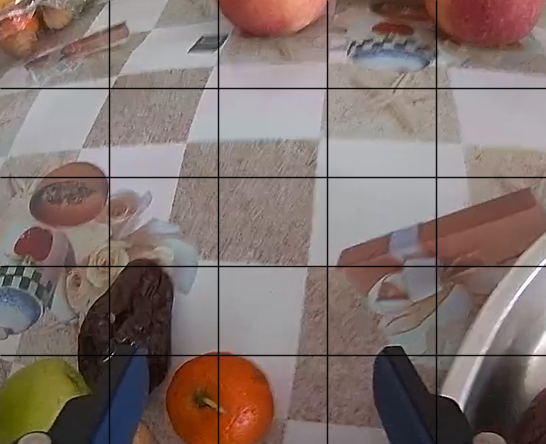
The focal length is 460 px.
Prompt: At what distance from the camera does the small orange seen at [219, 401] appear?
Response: about 138 mm

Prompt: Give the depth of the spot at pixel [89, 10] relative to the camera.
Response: about 361 mm

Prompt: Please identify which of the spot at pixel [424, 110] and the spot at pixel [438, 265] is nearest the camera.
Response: the spot at pixel [438, 265]

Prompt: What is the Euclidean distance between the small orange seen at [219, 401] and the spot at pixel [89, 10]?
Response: about 368 mm

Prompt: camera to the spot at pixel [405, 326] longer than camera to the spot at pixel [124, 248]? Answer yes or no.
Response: no

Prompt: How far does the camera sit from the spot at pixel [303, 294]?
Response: about 183 mm

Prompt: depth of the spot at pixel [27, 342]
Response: about 194 mm

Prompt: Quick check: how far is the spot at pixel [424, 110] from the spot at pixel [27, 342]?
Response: about 227 mm

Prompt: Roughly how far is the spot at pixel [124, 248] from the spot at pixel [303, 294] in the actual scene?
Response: about 90 mm

